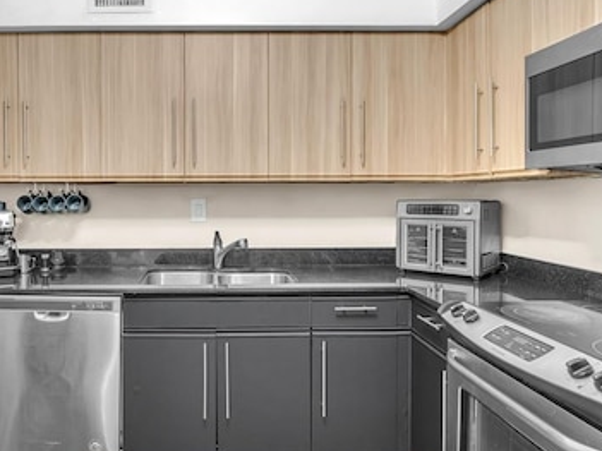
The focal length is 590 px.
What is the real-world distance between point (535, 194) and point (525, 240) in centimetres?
23

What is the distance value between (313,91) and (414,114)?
1.74 ft

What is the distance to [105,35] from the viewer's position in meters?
2.85

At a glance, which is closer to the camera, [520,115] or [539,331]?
[539,331]

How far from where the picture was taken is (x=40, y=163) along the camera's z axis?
9.29ft

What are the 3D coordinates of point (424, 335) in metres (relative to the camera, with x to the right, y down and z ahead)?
(0.50, 0.46, 2.58)

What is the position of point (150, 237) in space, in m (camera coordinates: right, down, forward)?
(-0.85, 0.07, 3.22)

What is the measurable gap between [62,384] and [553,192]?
7.55 ft

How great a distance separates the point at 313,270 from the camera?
325cm

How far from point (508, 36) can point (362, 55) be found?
76 centimetres

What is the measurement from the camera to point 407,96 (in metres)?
3.10

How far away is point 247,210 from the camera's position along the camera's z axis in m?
3.31

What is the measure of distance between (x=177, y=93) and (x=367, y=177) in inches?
42.0

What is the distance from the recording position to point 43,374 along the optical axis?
2524 mm

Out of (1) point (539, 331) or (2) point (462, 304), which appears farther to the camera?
(2) point (462, 304)

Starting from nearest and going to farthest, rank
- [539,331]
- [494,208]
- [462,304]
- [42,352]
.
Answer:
[539,331], [462,304], [42,352], [494,208]

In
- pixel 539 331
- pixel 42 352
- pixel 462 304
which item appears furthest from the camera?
pixel 42 352

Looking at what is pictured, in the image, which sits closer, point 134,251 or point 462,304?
point 462,304

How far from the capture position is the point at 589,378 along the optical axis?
4.58 ft

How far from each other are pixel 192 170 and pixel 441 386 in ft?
4.95

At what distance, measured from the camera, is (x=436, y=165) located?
10.3ft

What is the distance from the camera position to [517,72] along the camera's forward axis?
2.45 m

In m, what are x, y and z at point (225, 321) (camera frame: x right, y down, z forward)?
(-0.35, 0.43, 2.64)
